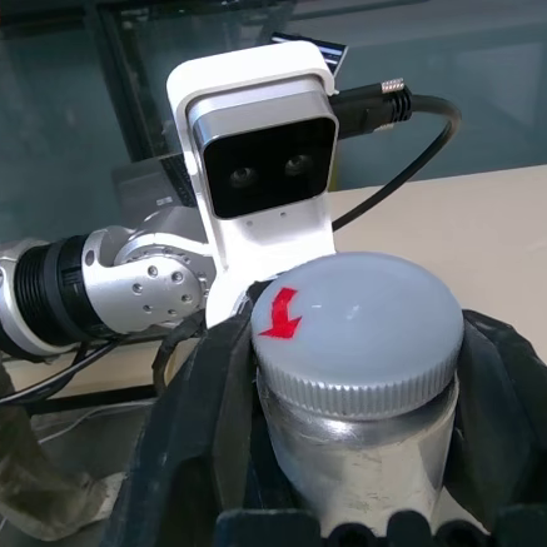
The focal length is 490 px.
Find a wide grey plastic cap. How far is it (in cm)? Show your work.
Location: (359, 331)
Endpoints: (253, 336), (462, 336)
Span in the image = 462 − 253 = 209 px
Real span ≈ 4.8 cm
Distance from the camera = focal length × real span ÷ span in the image = 490 × 4.8 ÷ 209 = 11.3 cm
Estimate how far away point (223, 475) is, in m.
0.082
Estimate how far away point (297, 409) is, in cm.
11.1
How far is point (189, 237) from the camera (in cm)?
24.0
